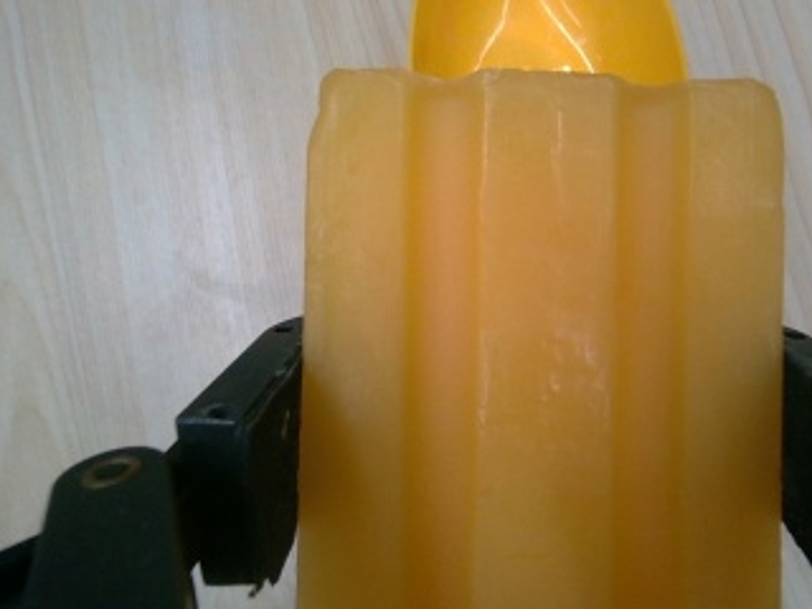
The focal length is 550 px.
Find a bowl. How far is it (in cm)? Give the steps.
Location: (546, 39)
Edge pixels: (412, 41), (681, 41)
Apparent span = 681 - 412 = 269 px
Physical span: about 10.6 cm
Distance from the camera = focal length * physical span / apparent span = 550 * 10.6 / 269 = 21.7 cm
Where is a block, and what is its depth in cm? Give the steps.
Location: (541, 315)
Edge pixels: (305, 338), (782, 343)
Apparent span = sqrt((782 - 305)^2 + (343 - 338)^2) = 477 px
Physical span: about 6.7 cm
Distance from the camera = focal length * physical span / apparent span = 550 * 6.7 / 477 = 7.7 cm
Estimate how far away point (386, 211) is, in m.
0.076
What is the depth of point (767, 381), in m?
0.077
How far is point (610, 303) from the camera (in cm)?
7.5
